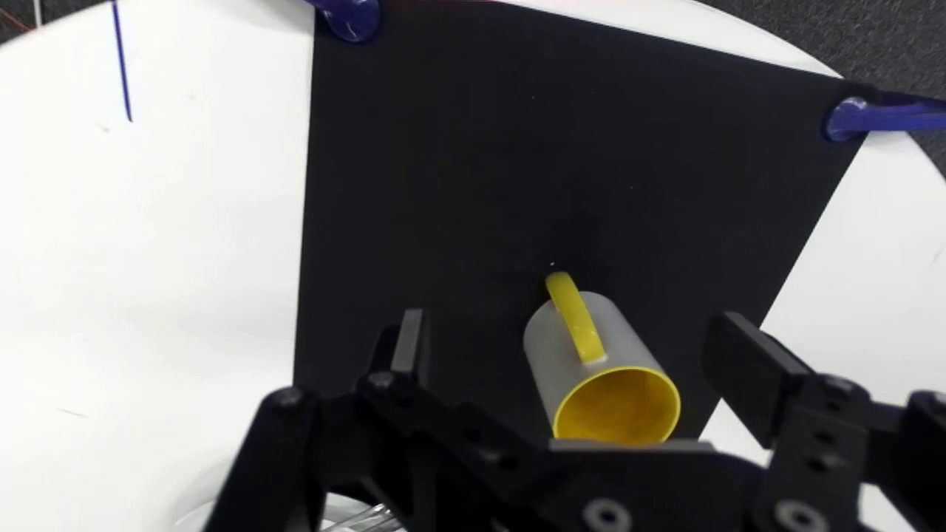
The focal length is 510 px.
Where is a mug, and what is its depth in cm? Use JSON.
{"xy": [584, 343], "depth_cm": 30.4}
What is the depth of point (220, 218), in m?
0.336
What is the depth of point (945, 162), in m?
1.106
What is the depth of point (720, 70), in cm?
32.2
